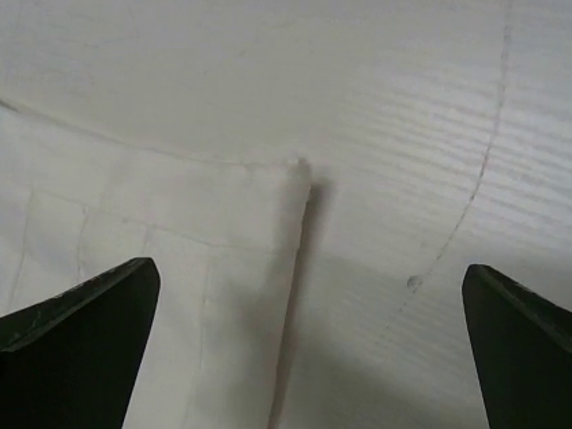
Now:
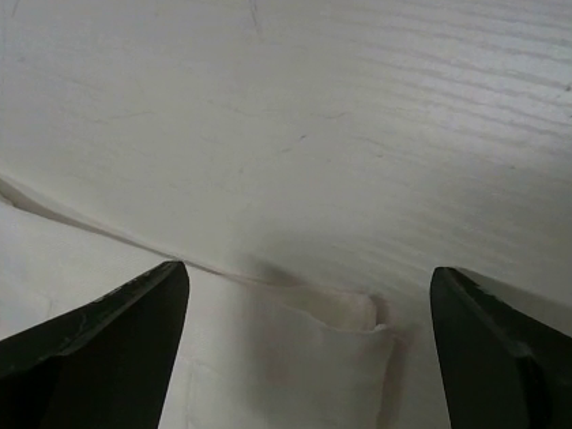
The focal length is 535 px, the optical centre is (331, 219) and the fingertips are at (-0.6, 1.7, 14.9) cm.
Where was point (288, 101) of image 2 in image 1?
[247, 17]
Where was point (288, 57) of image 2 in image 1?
out of view
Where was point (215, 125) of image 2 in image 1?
[189, 40]
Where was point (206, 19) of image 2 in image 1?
out of view
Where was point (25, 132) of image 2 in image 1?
[32, 58]
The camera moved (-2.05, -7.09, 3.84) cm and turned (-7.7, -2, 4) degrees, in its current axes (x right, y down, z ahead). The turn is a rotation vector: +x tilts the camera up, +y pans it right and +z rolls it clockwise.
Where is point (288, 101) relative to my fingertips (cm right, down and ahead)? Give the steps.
Same point in image 1: (247, 17)
Lens distortion: small
Corrected for the turn = (247, 17) rotated by (7.7, 2, -4) degrees = (244, -62)
Parallax in y = -62 - 101 = -163 px
Pixels from centre = -62 - 219 = -281 px
Depth = (focal length · move down - pixels from centre · move ahead) / parallax = (535 · (-7.09) - (-281) · 3.84) / (-163) = (-3793.15 - (-1079.04)) / (-163) = -2714.11 / (-163) = 16.7 cm
Right of the camera = (x - centre x) · depth / focal length = (288 - 331) · 16.7 / 535 = -1.3 cm
Down from the camera = (y - centre y) · depth / focal length = (101 - 219) · 16.7 / 535 = -3.7 cm
From the fingertips = (right, down, depth) - fingertips = (-1.3, -3.7, 16.7) - (-0.6, 1.7, 14.9) = (-0.7, -5.4, 1.8) cm
Would closing now pinch that exact spot? no
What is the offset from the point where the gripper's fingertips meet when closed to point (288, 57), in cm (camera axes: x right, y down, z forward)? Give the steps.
Same point in image 1: out of view, so can't triangulate
Depth ≈ 16.2 cm
Right of the camera = (x - centre x) · depth / focal length = (288 - 331) · 16.2 / 535 = -1.3 cm
Down from the camera = (y - centre y) · depth / focal length = (57 - 219) · 16.2 / 535 = -4.9 cm
From the fingertips = (right, down, depth) - fingertips = (-1.3, -4.9, 16.2) - (-0.6, 1.7, 14.9) = (-0.7, -6.6, 1.3) cm
Would closing now pinch that exact spot? no
